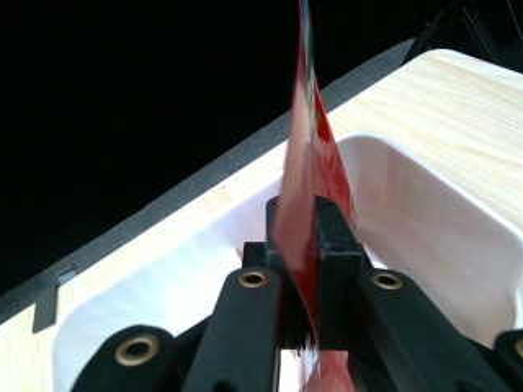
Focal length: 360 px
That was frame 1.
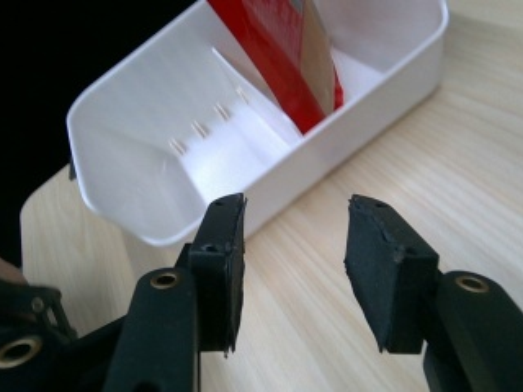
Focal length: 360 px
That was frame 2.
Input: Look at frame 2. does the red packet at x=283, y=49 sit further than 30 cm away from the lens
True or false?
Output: false
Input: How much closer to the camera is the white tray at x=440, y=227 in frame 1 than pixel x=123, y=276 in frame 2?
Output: 6.2 cm
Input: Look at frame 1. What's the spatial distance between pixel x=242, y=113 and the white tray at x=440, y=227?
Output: 103.2 cm
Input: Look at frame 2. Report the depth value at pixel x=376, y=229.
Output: 8.1 cm
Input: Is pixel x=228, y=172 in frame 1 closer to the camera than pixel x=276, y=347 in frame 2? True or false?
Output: false
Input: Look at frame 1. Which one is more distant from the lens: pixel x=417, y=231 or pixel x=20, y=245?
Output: pixel x=20, y=245
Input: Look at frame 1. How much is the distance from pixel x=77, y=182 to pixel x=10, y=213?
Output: 19.4 cm
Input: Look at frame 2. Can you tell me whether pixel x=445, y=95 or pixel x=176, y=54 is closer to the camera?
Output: pixel x=445, y=95
